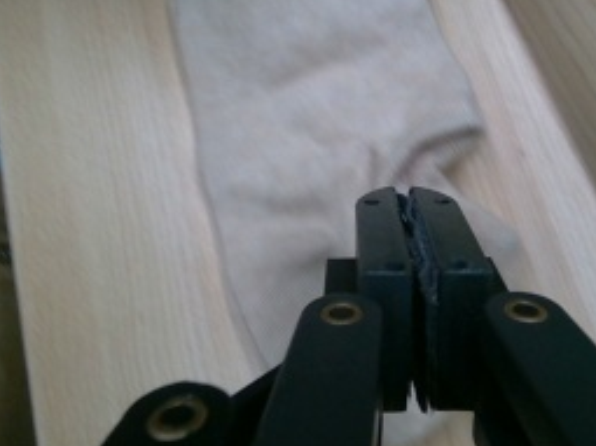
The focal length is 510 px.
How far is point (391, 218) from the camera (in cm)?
7.9
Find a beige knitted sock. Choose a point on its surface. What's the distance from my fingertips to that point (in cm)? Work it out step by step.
Where the fingertips would meet: pixel (399, 223), depth ≈ 11.2 cm
Beige knitted sock: pixel (333, 108), depth ≈ 16.4 cm
Forward = object depth - fingertip depth = 16.4 - 11.2 = 5.2 cm
Right of the fingertips ≈ -1.7 cm
Down from the fingertips ≈ -3.4 cm
Distance = √(forward² + right² + down²) = √(5.2² + (-1.7)² + (-3.4)²) = 6.4 cm
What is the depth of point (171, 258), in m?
0.155
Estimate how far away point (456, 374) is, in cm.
6.5
